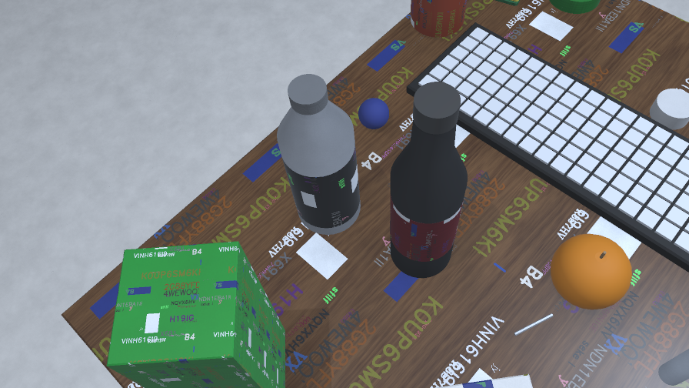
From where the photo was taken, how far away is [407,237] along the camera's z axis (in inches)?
19.34

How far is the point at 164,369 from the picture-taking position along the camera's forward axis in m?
0.352

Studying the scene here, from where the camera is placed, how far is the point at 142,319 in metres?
0.349

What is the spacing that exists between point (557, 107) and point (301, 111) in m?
0.321

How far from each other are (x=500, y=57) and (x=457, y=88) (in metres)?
0.067

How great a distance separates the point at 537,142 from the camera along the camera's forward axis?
605 mm

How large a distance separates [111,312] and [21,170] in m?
1.101

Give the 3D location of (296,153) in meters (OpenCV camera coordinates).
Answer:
(-0.039, -0.033, 0.474)

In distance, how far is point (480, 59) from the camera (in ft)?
2.189

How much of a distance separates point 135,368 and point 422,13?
0.508 m

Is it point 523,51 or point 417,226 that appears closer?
point 417,226

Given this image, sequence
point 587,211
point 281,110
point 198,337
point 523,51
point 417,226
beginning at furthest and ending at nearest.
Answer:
point 281,110, point 523,51, point 587,211, point 417,226, point 198,337

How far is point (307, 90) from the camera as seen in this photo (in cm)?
44.2

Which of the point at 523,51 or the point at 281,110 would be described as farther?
the point at 281,110

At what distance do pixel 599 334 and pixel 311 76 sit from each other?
340 mm

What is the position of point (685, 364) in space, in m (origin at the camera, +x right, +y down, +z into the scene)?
(0.268, 0.134, 0.456)

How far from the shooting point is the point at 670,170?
1.909 ft

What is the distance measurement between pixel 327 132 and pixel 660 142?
14.33 inches

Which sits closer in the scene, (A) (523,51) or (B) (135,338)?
(B) (135,338)

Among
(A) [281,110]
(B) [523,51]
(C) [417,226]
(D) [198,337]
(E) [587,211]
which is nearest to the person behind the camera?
(D) [198,337]

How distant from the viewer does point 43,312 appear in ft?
4.185

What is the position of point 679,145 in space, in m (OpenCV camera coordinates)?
(0.341, -0.049, 0.592)

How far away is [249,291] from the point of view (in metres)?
0.394
